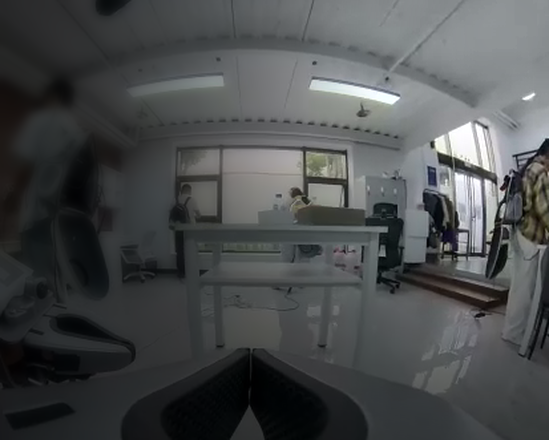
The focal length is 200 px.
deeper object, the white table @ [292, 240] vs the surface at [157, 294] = surface at [157, 294]
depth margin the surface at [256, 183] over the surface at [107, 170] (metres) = 1.37
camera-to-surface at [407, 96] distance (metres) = 2.76
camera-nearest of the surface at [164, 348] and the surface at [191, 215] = surface at [164, 348]
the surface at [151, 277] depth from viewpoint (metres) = 3.05
